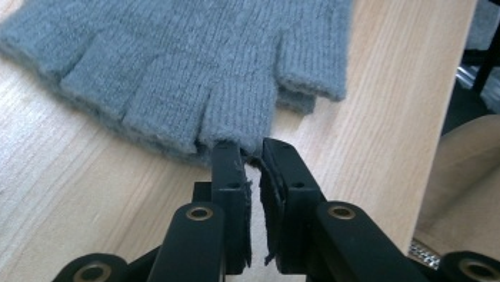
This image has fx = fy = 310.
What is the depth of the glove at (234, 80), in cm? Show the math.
True size ≈ 11.4 cm
Edge pixels: (43, 80), (345, 80)
Size in pixels = 345 − 43 = 302 px
Distance = focal length × true size ÷ size in pixels = 310 × 11.4 ÷ 302 = 11.7 cm
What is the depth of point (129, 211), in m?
0.110
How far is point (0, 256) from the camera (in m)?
0.097
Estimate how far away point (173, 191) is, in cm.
11.5
